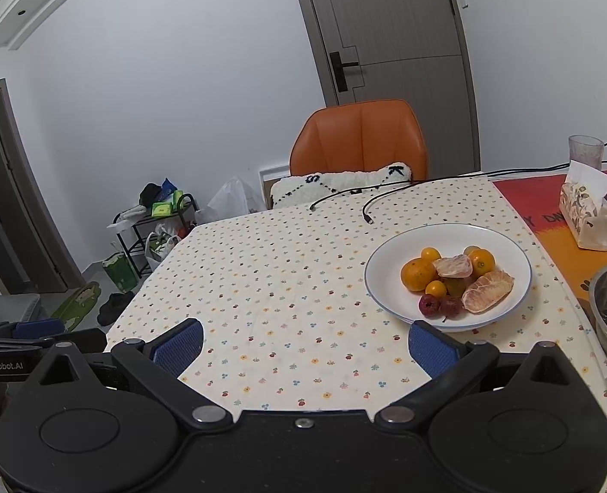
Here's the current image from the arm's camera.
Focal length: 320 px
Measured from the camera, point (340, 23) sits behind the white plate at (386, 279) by 1.058 m.
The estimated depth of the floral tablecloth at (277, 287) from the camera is 0.476 m.
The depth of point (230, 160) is 1.966 m.
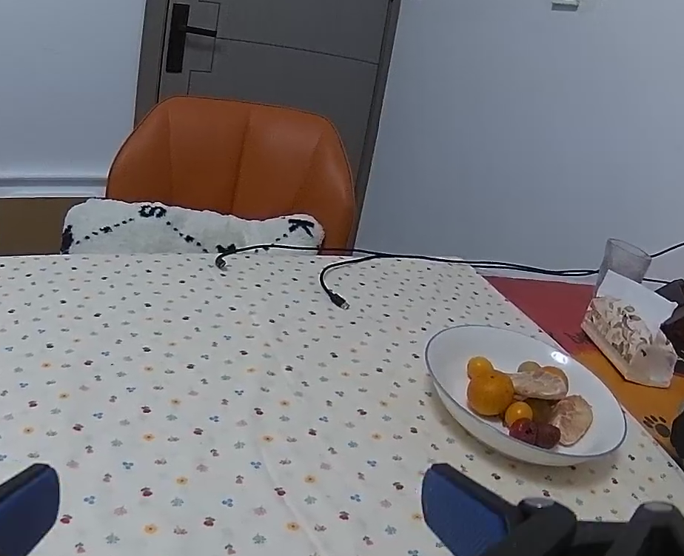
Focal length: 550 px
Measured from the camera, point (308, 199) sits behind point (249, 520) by 0.744 m.
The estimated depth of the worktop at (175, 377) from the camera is 0.441 m.
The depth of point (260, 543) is 0.303 m.
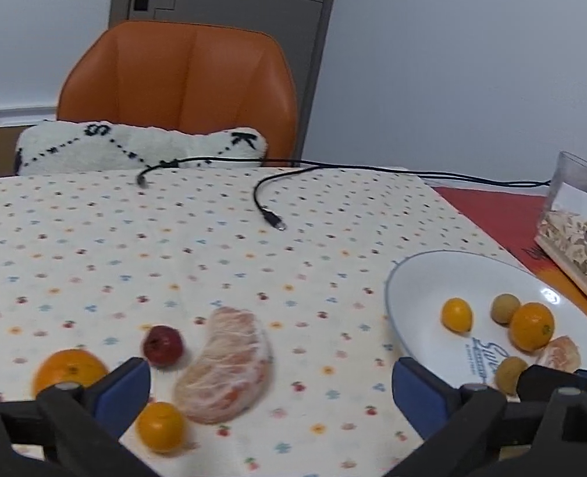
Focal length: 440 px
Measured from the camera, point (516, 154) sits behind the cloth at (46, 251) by 0.663 m.
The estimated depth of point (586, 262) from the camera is 0.436 m.
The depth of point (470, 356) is 0.294 m.
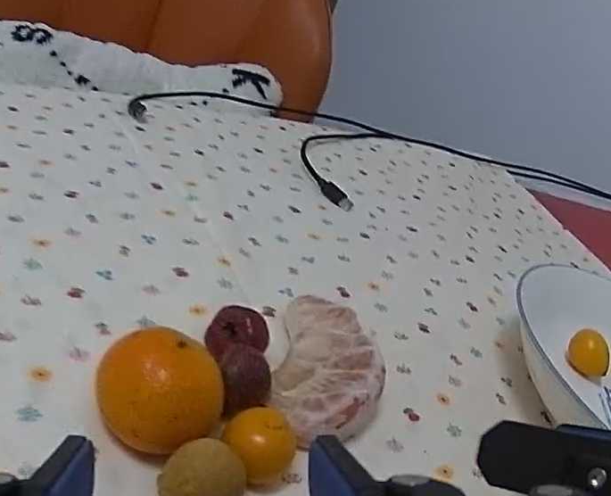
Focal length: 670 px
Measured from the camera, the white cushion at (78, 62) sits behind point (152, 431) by 0.543 m.
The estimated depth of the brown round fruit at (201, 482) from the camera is 0.182 m.
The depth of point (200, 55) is 0.866 m.
